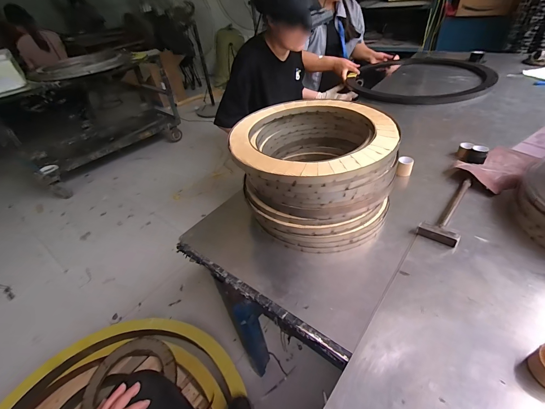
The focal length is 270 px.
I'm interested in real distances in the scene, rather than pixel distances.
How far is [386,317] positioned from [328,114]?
0.455 metres

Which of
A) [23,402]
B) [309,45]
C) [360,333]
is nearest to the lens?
[360,333]

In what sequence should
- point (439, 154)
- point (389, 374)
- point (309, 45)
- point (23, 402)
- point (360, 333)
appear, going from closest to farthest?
point (389, 374), point (360, 333), point (439, 154), point (23, 402), point (309, 45)

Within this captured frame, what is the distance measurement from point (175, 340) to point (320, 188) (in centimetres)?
94.5

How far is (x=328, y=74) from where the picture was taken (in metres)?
1.851

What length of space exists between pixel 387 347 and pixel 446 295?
0.147 m

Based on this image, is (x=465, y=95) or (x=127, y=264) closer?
(x=465, y=95)

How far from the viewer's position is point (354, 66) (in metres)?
1.391

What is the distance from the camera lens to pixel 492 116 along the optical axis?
90.1 centimetres

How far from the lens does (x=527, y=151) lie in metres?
0.753

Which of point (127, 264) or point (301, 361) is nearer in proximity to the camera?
point (301, 361)

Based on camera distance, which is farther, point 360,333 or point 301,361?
point 301,361

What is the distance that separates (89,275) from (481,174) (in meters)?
1.915

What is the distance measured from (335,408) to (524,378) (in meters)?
0.252

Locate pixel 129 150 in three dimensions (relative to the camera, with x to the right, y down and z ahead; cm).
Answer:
(-136.6, -51.1, 257.6)

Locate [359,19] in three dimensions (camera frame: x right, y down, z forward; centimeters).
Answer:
(50.8, -108.0, 158.1)

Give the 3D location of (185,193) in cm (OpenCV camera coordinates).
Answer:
(-68.2, -8.3, 212.5)

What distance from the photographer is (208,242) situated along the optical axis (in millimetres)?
631

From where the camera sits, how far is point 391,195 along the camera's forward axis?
680mm

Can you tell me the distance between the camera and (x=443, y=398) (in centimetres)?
34.9

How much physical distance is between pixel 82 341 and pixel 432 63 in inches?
81.02

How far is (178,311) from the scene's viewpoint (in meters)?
1.368

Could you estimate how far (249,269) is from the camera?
55.4 centimetres
